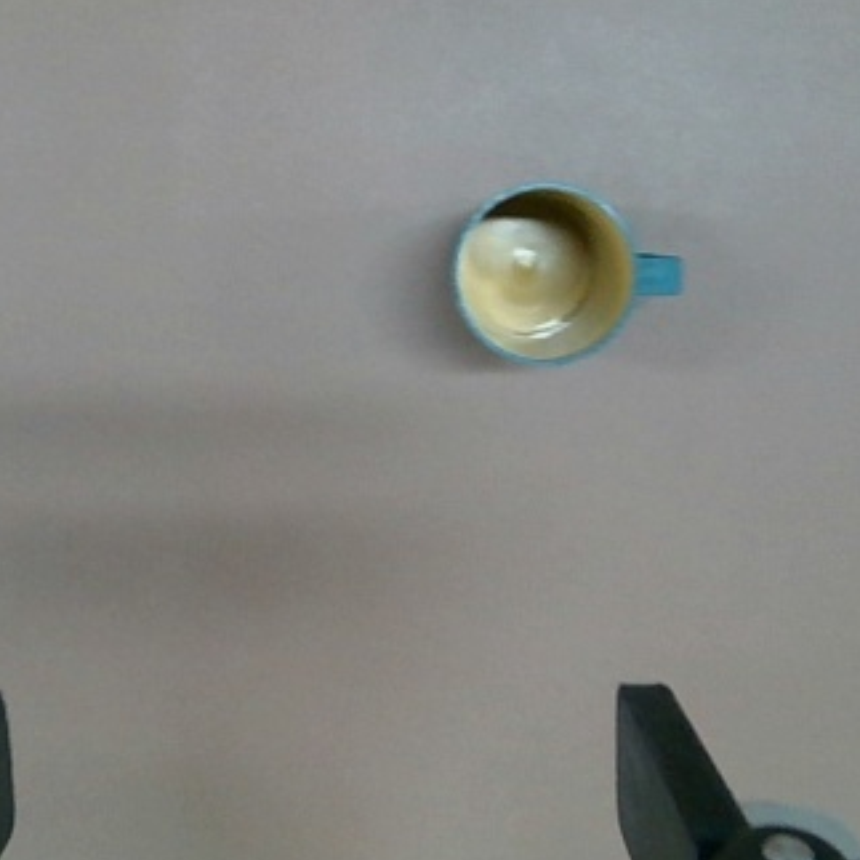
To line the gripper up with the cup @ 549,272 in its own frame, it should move 103 millimetres to the right and 46 millimetres up.
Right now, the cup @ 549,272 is 406 millimetres from the gripper tips.
